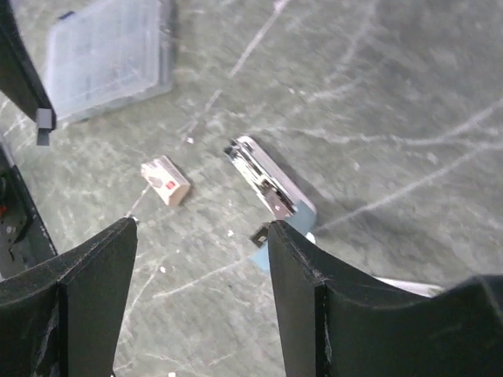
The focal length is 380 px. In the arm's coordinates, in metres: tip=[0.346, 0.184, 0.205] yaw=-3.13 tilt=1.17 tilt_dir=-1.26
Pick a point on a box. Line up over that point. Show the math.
Box: pixel (159, 171)
Going straight down, the gripper lands at: (347, 244)
Offset right in the picture ≈ -0.185 m
Offset up in the picture ≈ 0.080 m
Picture right, in the arm's axes = (cos(yaw), sin(yaw)) = (cos(-3.13), sin(-3.13)) = (-1.000, -0.012)
Picture up, in the arm's axes = (-sin(yaw), cos(yaw)) = (0.012, -1.000)
Move = offset right × picture right + offset up × picture up = -0.185 × (-1.000, -0.012) + 0.080 × (0.012, -1.000) = (0.186, -0.078) m
Goal = tip + move = (0.346, 0.184) + (0.186, -0.078) = (0.532, 0.106) m
Length of the move = √(0.186² + (-0.078)²) = 0.202 m
Lined up before moving (within 0.02 m)? 0.202 ≥ 0.02, so no
